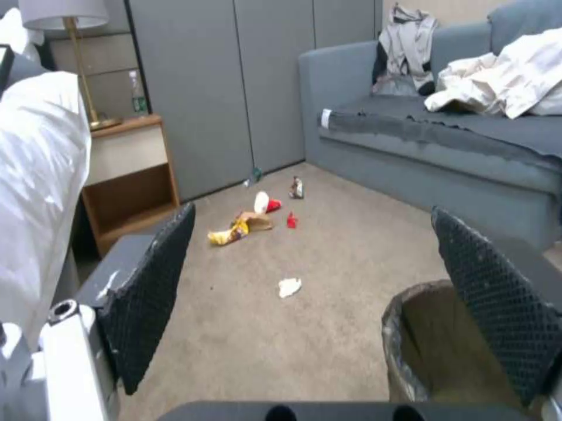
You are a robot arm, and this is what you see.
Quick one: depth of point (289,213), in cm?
143 centimeters.
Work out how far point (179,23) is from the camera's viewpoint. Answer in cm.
149 centimeters.
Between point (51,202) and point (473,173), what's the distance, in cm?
126 centimeters.
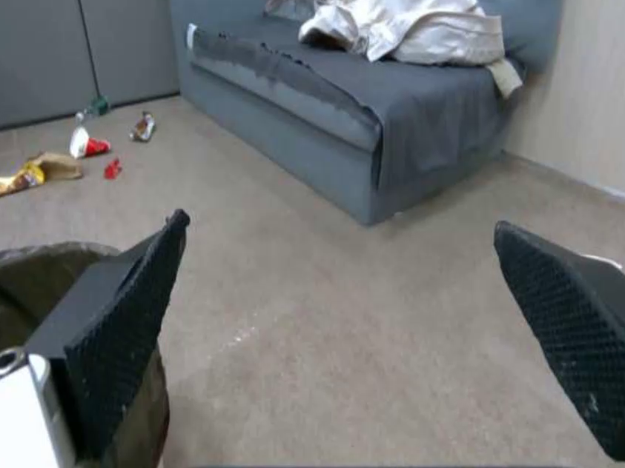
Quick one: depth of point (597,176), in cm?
117 centimeters.
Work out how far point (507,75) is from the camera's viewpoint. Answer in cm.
108 centimeters.
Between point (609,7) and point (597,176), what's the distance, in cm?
38 centimeters.
